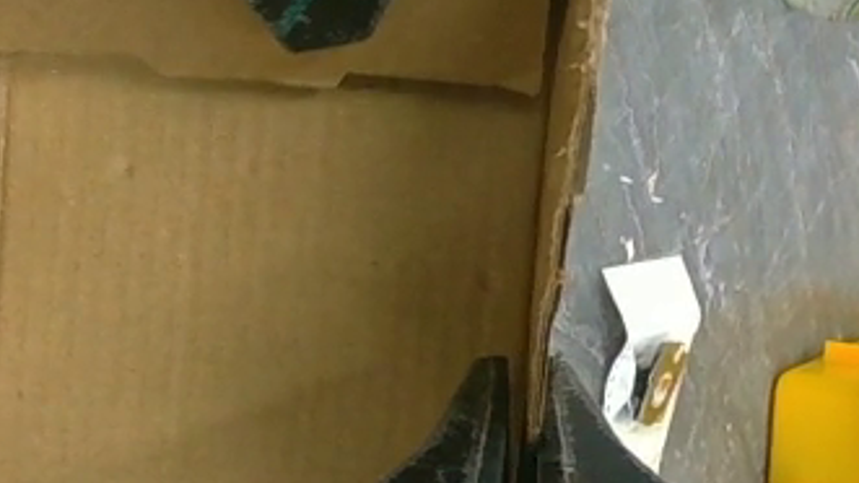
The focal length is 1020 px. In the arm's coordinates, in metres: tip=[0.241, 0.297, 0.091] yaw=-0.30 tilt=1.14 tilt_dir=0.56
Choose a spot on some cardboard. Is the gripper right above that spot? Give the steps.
Cardboard: pixel (53, 310)
Spot straight below the gripper: (305, 351)
Offset right in the image ≈ -0.028 m
Offset up in the image ≈ 0.008 m
Image right, in the arm's axes = (cos(yaw), sin(yaw)) = (cos(-0.30), sin(-0.30)) = (0.955, -0.296)
Image up, in the arm's axes = (-sin(yaw), cos(yaw)) = (0.296, 0.955)
Move = offset right × image right + offset up × image up = -0.028 × (0.955, -0.296) + 0.008 × (0.296, 0.955) = (-0.024, 0.016) m
Goal = tip + move = (0.241, 0.297) + (-0.024, 0.016) = (0.217, 0.313) m
Distance to move = √((-0.024)² + 0.016²) = 0.029 m
Lined up (within 0.02 m)? 0.029 ≥ 0.02, so no
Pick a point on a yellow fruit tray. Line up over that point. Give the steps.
Yellow fruit tray: pixel (842, 414)
Spot straight below the gripper: (305, 351)
Offset right in the image ≈ 0.291 m
Offset up in the image ≈ -0.078 m
Image right, in the arm's axes = (cos(yaw), sin(yaw)) = (cos(-0.30), sin(-0.30)) = (0.955, -0.296)
Image up, in the arm's axes = (-sin(yaw), cos(yaw)) = (0.296, 0.955)
Move = offset right × image right + offset up × image up = 0.291 × (0.955, -0.296) + (-0.078) × (0.296, 0.955) = (0.255, -0.161) m
Goal = tip + move = (0.241, 0.297) + (0.255, -0.161) = (0.496, 0.136) m
Distance to move = √(0.255² + (-0.161)²) = 0.302 m
Lined up already (within 0.02 m)? 0.302 ≥ 0.02, so no
